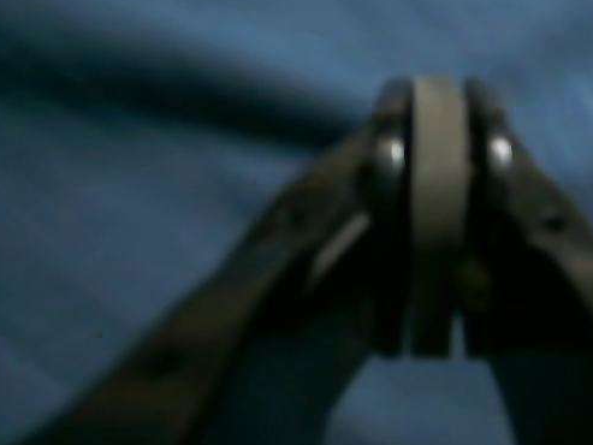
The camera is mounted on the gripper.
Would you say the surface at [574, 377] lies more than 3 cm from where the camera is?

Yes

Can you tell if the surface at [93, 226] is closer to the camera than the surface at [432, 203]?

No

The surface at [488, 431] is it farther from camera than the surface at [253, 352]?

Yes

What's the z-distance of the surface at [162, 283] from the camera?

Roughly 19.9 cm

